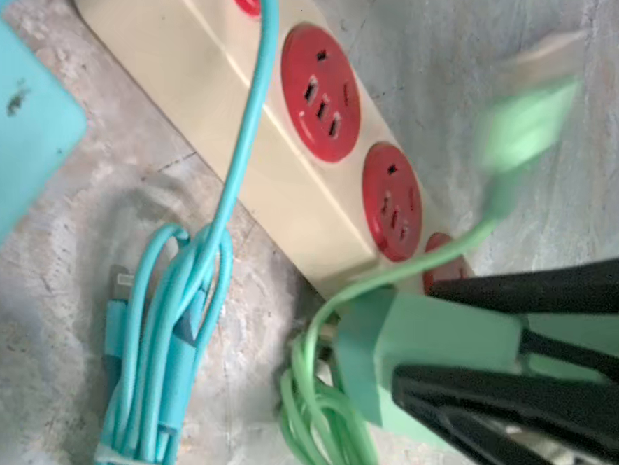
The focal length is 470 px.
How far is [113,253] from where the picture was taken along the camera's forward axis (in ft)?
0.39

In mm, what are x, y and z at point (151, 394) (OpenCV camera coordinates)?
(-38, 37, 106)

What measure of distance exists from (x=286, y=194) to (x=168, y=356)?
0.06m

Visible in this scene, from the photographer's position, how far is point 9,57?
76mm

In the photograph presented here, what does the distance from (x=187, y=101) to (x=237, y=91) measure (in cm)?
1.6

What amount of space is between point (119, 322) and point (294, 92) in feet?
0.25

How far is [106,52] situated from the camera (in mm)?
120

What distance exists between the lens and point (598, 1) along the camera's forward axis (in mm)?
542

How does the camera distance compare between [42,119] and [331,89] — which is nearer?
[42,119]

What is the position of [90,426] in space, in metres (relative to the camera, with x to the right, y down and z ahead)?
(-0.056, 0.047, 0.110)

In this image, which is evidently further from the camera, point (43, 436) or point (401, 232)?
point (401, 232)

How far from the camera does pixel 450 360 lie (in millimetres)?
146

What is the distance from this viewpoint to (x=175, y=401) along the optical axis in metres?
0.11

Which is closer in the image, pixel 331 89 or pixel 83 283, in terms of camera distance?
pixel 83 283

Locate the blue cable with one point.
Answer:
[148, 381]

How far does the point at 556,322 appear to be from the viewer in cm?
15.1

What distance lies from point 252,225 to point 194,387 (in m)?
0.06

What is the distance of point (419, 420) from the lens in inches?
5.72
